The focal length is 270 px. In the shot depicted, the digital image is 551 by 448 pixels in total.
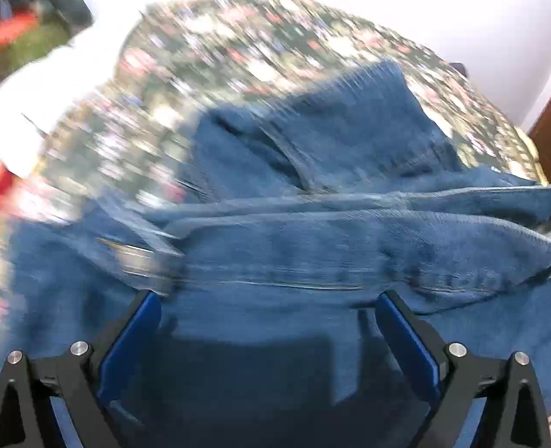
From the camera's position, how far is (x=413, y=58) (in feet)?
1.261

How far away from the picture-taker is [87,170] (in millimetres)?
192

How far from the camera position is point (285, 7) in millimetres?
383

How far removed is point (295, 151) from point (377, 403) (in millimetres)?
167

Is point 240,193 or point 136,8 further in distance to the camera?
point 136,8

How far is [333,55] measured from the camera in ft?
1.263

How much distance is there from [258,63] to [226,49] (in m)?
0.056

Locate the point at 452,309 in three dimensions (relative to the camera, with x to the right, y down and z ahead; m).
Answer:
(0.097, 0.047, 0.116)

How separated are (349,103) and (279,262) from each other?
0.123m

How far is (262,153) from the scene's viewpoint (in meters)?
0.191

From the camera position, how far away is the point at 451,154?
168mm

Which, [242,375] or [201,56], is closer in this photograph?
[242,375]

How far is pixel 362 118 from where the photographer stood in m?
0.172

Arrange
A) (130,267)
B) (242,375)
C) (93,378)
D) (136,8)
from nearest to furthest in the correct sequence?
(93,378)
(242,375)
(130,267)
(136,8)

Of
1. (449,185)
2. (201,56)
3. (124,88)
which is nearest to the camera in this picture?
(449,185)

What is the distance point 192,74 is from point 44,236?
0.906 ft

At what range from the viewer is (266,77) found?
1.109 feet

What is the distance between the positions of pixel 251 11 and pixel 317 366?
0.531 metres

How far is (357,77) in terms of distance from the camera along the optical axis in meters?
0.165

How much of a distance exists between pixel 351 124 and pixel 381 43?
39.6cm

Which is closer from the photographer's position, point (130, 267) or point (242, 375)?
point (242, 375)

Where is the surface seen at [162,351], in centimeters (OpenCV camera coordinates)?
(-5.6, 6.4, 11.3)

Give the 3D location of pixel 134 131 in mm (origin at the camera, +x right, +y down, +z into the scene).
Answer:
(-133, -87, 214)
